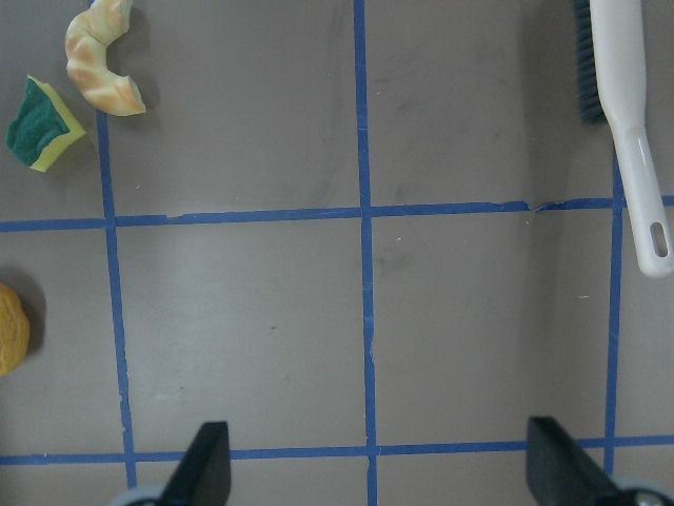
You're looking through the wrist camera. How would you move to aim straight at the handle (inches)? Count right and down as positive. 9.1, -2.3
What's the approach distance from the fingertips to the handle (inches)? 9.0
